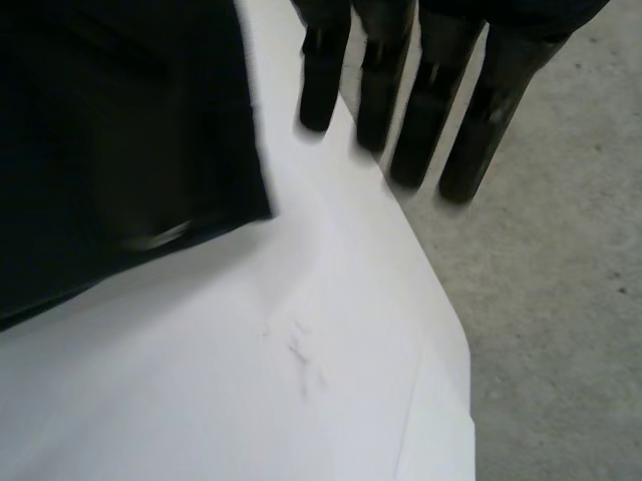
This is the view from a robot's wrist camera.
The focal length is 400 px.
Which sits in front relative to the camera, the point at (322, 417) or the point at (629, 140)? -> The point at (322, 417)
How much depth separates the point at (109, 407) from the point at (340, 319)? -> 6.0 in
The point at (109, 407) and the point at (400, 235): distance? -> 16.8 in
